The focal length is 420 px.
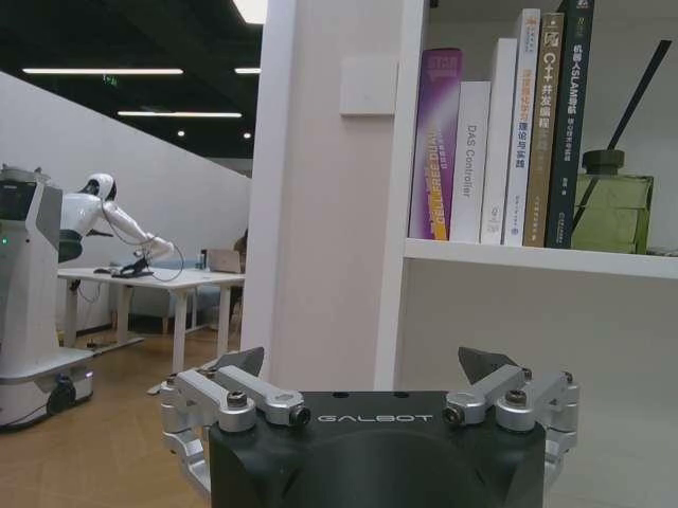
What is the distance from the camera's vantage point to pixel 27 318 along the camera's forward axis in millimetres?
2095

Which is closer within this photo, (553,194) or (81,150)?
(553,194)

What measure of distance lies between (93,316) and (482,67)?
4.218 meters

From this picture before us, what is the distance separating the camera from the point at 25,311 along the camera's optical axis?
2.090m

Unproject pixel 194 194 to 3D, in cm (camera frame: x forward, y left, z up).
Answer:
(523.3, 180.0, 81.5)

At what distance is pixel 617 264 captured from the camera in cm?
35.2

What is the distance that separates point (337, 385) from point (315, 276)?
0.593ft

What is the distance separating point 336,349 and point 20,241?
213.7cm

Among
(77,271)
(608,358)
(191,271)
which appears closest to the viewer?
(608,358)

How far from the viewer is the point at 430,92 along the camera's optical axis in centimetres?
43.6

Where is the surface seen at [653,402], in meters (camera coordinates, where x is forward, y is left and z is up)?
(0.557, -0.430, -0.196)

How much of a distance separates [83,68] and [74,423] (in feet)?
18.732

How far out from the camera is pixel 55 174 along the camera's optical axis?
11.580 feet

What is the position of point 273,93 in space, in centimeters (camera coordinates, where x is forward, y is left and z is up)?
(65.6, 10.0, 26.2)

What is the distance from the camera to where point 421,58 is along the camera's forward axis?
1.395ft

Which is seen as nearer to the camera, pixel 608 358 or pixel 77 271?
pixel 608 358

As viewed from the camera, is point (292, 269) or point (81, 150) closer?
point (292, 269)

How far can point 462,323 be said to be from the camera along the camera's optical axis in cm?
60.5

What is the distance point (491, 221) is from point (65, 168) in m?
4.149

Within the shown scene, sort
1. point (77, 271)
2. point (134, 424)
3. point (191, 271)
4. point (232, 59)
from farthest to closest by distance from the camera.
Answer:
point (232, 59) → point (191, 271) → point (77, 271) → point (134, 424)

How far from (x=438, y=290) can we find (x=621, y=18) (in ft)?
1.446

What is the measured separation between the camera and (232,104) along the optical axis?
6.319 m

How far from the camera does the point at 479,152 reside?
0.427 meters
